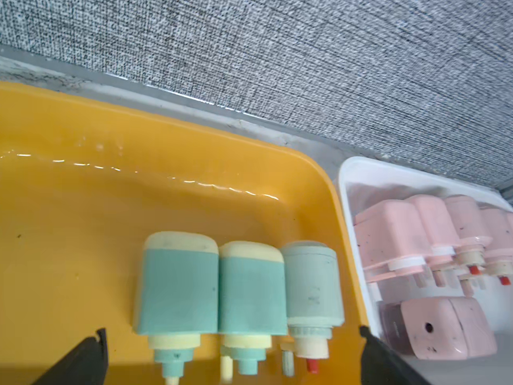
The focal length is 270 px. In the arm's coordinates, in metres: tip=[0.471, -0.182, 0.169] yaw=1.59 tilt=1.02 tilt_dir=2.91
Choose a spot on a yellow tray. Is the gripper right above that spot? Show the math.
Yellow tray: pixel (2, 208)
Spot straight below the gripper: (175, 351)
Offset right in the image ≈ -0.143 m
Offset up in the image ≈ 0.101 m
Image right, in the arm's axes = (cos(yaw), sin(yaw)) = (cos(1.59), sin(1.59)) = (-0.019, 1.000)
Image up, in the arm's axes = (-sin(yaw), cos(yaw)) = (-1.000, -0.019)
Move = offset right * image right + offset up * image up = -0.143 * (-0.019, 1.000) + 0.101 * (-1.000, -0.019) = (-0.098, -0.145) m
Goal = tip + move = (0.471, -0.182) + (-0.098, -0.145) = (0.373, -0.327) m
Length of the move = sqrt((-0.098)^2 + (-0.145)^2) = 0.175 m
Lined up (within 0.02 m)? 0.175 >= 0.02, so no
